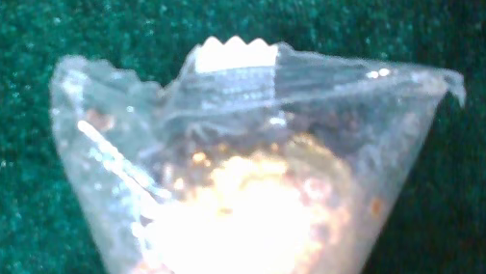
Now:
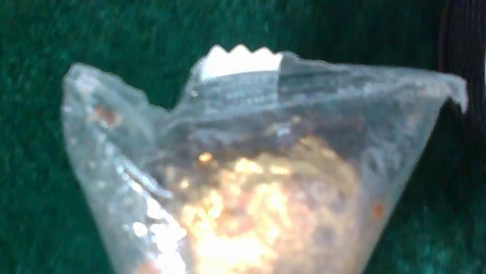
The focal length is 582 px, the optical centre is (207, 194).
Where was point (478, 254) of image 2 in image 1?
out of view
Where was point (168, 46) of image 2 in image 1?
out of view
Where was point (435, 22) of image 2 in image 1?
out of view
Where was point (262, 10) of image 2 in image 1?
out of view
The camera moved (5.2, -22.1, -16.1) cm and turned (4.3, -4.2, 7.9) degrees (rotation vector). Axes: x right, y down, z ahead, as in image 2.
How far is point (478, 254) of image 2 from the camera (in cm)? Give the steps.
Same point in image 1: out of view, so can't triangulate
Estimated depth ≈ 19.1 cm
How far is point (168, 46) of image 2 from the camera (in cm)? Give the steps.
Same point in image 1: out of view, so can't triangulate
Estimated depth ≈ 16.8 cm
